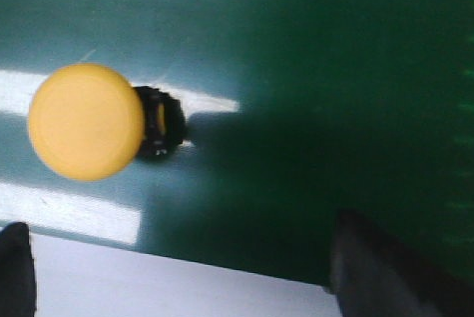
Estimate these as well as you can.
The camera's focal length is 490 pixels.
The gap from the gripper tips to the yellow button @ (85, 122) is around 4.6 centimetres.
